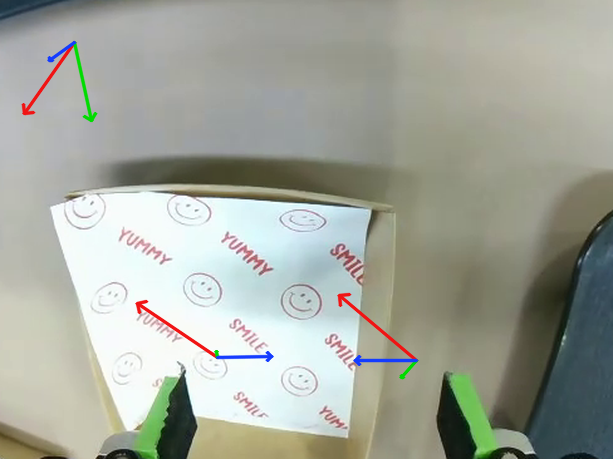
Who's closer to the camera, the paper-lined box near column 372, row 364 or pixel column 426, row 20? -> Closer: pixel column 426, row 20
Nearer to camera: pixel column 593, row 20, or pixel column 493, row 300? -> Pixel column 593, row 20 is nearer the lens.
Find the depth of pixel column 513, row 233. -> 6.8 inches from the camera.
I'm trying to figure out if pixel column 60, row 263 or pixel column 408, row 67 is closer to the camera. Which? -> Pixel column 408, row 67 is the nearer one.
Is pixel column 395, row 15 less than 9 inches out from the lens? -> Yep
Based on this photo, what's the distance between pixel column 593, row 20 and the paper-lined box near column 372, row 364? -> About 6.7 inches.
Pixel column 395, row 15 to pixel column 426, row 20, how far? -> Around 0.5 inches, point to point.
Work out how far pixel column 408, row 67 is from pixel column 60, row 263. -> Close to 7.4 inches.
